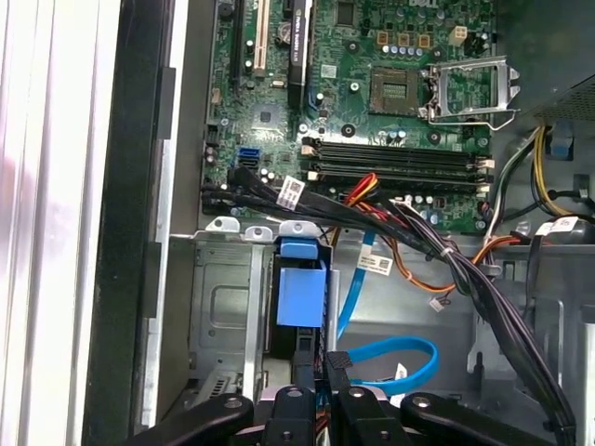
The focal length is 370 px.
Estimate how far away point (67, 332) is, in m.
0.316
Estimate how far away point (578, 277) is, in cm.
21.3
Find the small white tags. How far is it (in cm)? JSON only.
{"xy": [291, 193], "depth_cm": 23.6}
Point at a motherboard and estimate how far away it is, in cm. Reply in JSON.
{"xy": [373, 93], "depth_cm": 31.5}
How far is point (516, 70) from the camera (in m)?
0.297
